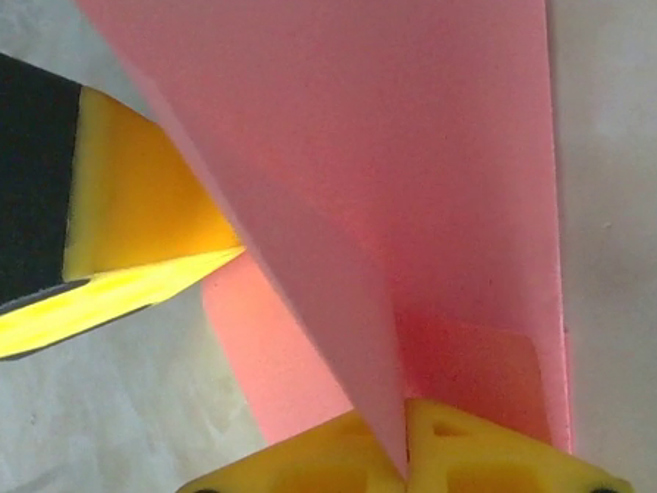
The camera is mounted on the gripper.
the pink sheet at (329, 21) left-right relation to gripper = left
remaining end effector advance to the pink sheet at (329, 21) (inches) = 2.4
